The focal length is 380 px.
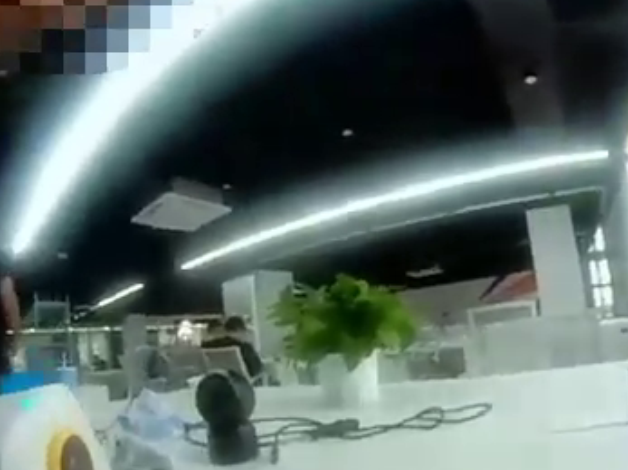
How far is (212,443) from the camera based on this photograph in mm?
498

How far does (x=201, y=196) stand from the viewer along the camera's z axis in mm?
3680

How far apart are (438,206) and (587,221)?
210.7 cm

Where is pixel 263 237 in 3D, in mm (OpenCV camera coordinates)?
(-609, 19, 4592)

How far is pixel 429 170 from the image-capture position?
12.253ft

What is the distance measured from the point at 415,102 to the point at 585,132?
1757 millimetres

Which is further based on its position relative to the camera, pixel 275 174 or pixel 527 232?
pixel 527 232

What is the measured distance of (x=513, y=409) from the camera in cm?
55.0

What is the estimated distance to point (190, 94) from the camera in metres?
2.60

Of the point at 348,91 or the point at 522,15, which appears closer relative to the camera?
the point at 522,15

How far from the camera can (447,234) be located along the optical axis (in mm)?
4868

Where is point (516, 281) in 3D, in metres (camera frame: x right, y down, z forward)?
(2.474, 0.520, 4.228)

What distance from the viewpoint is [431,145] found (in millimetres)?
3353

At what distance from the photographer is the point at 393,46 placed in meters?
2.31

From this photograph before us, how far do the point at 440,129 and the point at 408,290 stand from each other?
225.4cm

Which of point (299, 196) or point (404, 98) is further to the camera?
point (299, 196)

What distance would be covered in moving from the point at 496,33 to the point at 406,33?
58.6cm

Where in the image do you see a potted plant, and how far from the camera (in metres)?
(342, 326), 0.836 metres
